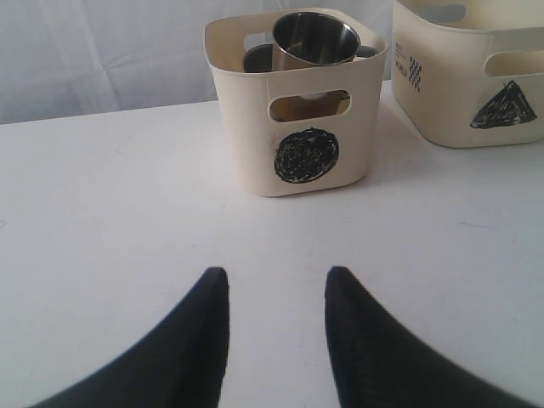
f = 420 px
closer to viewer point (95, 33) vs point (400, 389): Point (400, 389)
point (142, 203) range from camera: 0.515 metres
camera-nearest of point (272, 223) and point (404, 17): Point (272, 223)
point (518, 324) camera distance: 0.330 metres
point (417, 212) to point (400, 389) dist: 0.412 metres
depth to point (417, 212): 0.462 metres
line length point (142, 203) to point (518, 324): 0.406 metres
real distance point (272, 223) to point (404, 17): 0.354 metres
